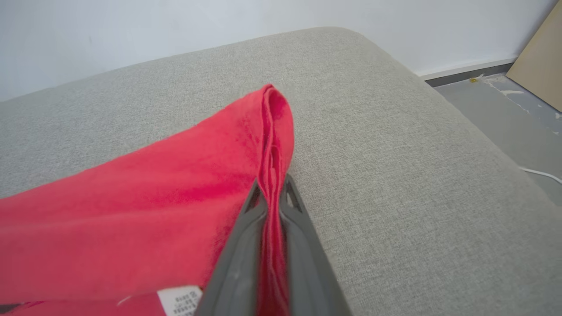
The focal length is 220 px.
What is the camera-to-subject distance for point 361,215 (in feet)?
0.48

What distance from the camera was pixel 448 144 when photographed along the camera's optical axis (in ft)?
0.60

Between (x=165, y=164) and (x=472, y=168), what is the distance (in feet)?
0.77

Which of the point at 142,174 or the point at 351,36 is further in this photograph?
the point at 351,36

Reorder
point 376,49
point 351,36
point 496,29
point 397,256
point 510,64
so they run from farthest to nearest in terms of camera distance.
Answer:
point 510,64, point 496,29, point 351,36, point 376,49, point 397,256

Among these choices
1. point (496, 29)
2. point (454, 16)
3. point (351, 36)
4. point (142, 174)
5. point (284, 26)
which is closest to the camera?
point (142, 174)

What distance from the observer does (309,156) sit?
0.585ft

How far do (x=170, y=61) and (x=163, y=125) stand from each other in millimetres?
165

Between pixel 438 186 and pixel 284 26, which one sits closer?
pixel 438 186

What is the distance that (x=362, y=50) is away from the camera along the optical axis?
0.30 m

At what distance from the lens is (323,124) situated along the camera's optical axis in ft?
0.66

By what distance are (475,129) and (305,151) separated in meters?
0.16

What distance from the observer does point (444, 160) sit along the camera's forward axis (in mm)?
173

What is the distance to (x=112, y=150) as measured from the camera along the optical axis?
7.64 inches

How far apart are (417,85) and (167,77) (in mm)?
305

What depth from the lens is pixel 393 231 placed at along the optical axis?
0.457 ft

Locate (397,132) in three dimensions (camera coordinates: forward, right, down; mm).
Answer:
(194, 106, -22)

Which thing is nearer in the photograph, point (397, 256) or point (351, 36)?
point (397, 256)

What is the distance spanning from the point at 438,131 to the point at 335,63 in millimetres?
146

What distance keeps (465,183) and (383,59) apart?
0.20 m

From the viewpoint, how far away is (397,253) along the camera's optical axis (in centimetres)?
13.1

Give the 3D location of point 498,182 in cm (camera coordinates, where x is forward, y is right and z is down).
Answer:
(15.8, 16.7, 1.9)

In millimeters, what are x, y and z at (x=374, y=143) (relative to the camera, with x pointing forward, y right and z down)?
(185, 81, -12)
